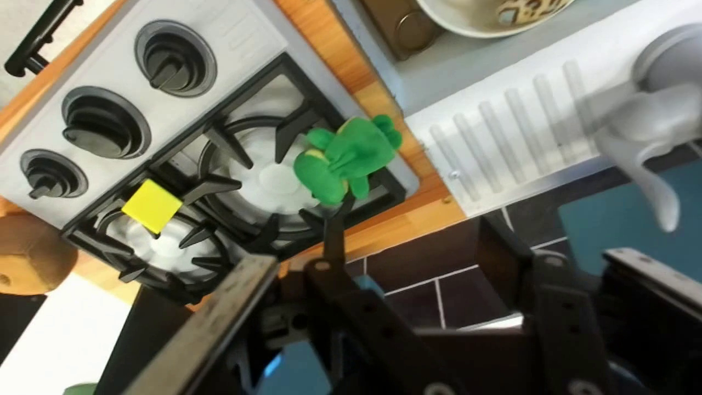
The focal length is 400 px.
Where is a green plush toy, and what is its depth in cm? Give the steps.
Pixel: (351, 158)
Endpoints: (295, 175), (399, 147)
Size in pixels = √((399 − 295)² + (175 − 147)²) = 108 px
True size ≈ 6.9 cm
Distance from the camera = focal length × true size / size in pixels = 400 × 6.9 / 108 = 25.6 cm
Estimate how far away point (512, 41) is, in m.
0.275
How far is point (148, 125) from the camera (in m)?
0.277
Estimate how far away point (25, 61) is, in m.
0.324
